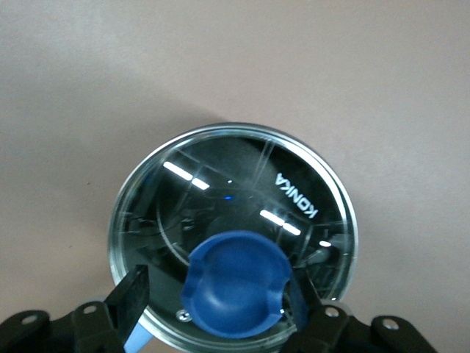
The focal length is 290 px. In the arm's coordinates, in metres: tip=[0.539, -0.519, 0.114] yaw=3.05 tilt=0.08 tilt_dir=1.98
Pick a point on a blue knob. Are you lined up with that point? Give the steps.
Blue knob: at (236, 283)
Spot straight below the gripper: (219, 287)
Error right in the image ≈ 0.009 m
Error up in the image ≈ 0.007 m
Image right, in the arm's axes = (cos(yaw), sin(yaw)) = (cos(3.05), sin(3.05)) = (-0.996, 0.091)
Image up, in the arm's axes = (-sin(yaw), cos(yaw)) = (-0.091, -0.996)
Move = error right × image right + error up × image up = 0.009 × (-0.996, 0.091) + 0.007 × (-0.091, -0.996) = (-0.010, -0.006) m
New position = tip + move = (0.539, -0.519) + (-0.010, -0.006) = (0.529, -0.525) m
Distance to move = √((-0.010)² + (-0.006)²) = 0.012 m
Lined up (within 0.02 m)? 0.012 < 0.02, so yes
